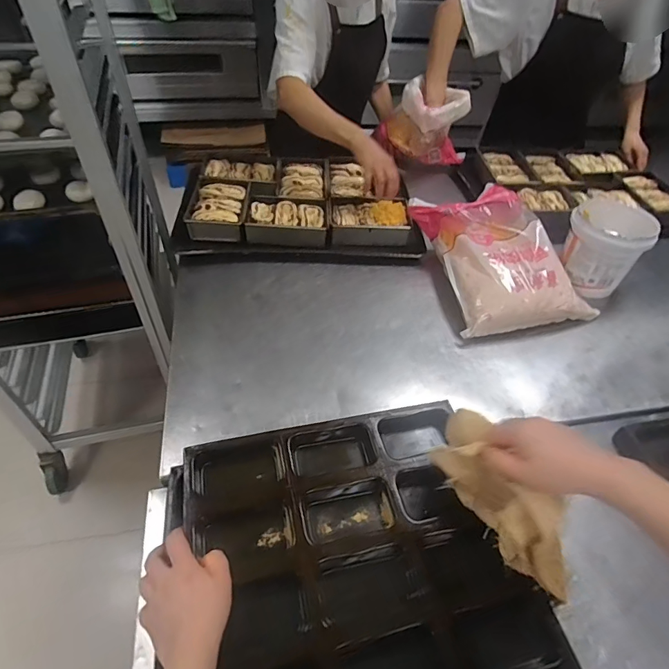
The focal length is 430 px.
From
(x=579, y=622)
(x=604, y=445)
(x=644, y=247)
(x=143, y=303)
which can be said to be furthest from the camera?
(x=143, y=303)

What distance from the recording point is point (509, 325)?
844 millimetres

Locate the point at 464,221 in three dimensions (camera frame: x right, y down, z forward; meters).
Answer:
(0.285, -0.247, 0.932)

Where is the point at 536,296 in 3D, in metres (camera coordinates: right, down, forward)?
(0.400, -0.076, 0.845)

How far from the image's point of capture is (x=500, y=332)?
0.876 metres

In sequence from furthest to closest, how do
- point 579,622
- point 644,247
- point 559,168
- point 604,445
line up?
point 559,168
point 644,247
point 604,445
point 579,622

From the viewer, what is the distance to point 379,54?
1218 millimetres

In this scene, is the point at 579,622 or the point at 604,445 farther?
the point at 604,445

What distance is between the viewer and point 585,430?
0.757 metres

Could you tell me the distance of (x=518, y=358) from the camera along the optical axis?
83.9cm

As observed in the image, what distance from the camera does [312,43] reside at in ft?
3.277

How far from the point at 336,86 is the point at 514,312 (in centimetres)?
82.6

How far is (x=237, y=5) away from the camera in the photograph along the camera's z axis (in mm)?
2133

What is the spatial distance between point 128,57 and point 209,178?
1.666 metres

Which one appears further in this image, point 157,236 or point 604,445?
point 157,236

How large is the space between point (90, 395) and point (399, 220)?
137.9cm

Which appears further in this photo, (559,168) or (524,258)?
(559,168)

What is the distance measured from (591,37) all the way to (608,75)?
5.87 inches

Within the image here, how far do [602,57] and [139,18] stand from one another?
2.065m

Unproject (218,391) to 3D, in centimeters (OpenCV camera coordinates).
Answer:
(-20.1, 9.8, 73.5)

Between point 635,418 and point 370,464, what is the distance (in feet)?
1.696

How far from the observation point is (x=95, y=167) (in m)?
0.766

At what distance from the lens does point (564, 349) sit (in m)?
0.856
